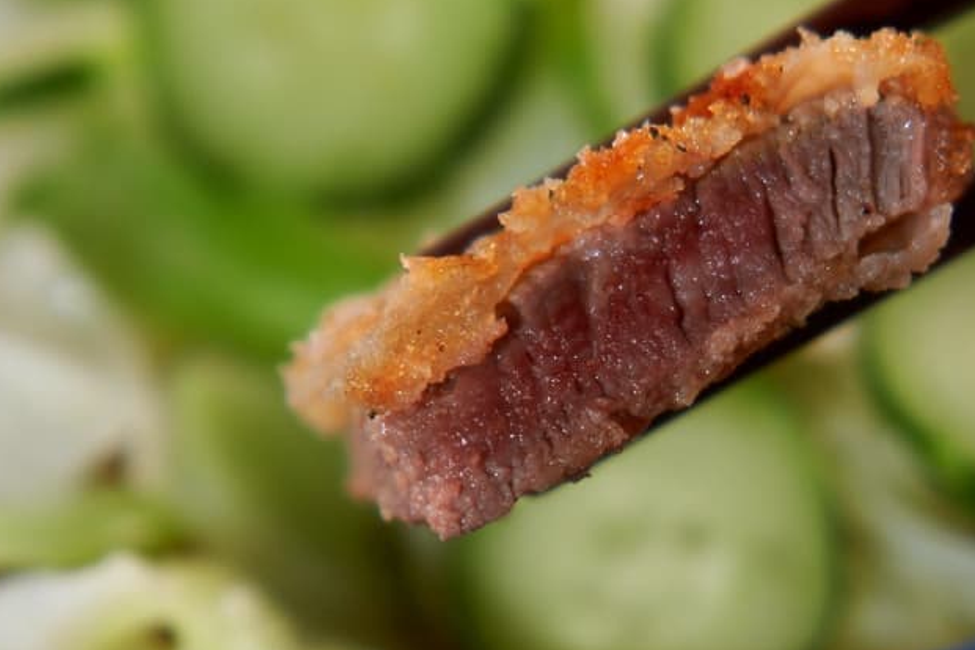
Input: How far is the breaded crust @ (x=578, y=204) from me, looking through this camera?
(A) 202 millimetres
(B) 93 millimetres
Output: A
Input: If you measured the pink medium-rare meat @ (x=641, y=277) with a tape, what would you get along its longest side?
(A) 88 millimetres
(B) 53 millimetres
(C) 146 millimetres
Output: B
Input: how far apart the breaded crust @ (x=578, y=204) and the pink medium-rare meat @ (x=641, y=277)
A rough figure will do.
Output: 8 millimetres
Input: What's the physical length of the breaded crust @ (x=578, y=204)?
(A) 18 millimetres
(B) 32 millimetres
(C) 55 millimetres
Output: C
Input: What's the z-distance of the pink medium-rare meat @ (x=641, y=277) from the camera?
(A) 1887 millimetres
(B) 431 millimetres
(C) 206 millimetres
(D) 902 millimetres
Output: C
